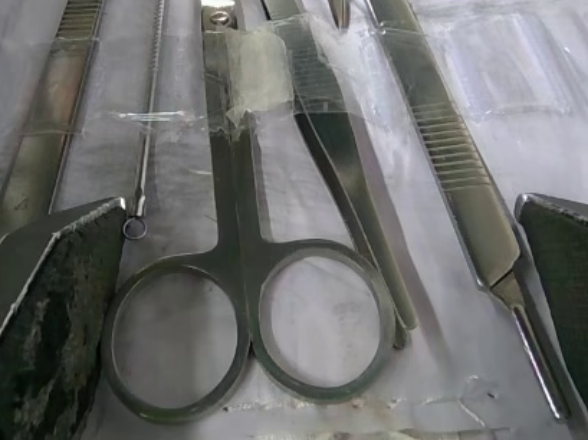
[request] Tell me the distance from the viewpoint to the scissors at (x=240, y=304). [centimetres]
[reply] I'd estimate 9.4 centimetres.
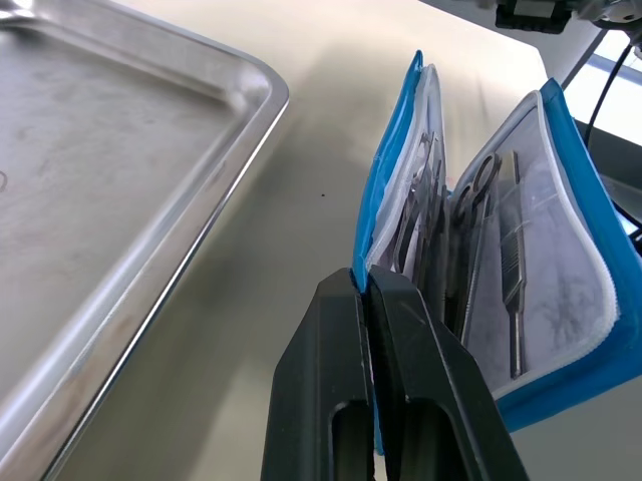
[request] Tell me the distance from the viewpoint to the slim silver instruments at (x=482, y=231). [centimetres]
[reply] I'd estimate 15.9 centimetres.
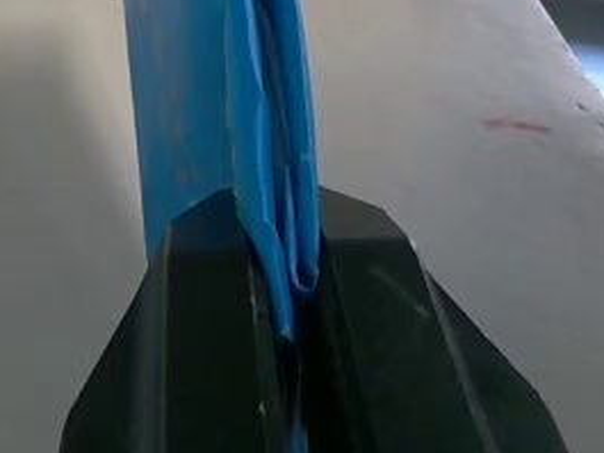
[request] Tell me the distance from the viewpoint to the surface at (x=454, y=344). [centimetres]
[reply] I'd estimate 7.2 centimetres.
